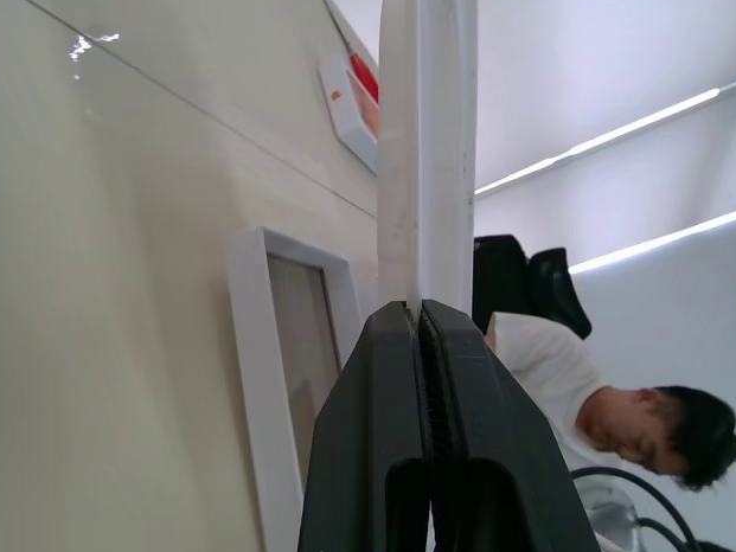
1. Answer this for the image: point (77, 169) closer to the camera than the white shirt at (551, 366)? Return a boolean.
True
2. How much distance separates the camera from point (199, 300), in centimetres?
20.0 cm or so.
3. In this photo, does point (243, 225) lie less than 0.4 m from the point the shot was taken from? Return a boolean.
True
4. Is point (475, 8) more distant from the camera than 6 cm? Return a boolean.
True
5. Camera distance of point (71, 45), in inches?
I'd estimate 7.4 in.
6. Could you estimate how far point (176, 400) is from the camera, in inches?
The camera is 6.8 in from point (176, 400).
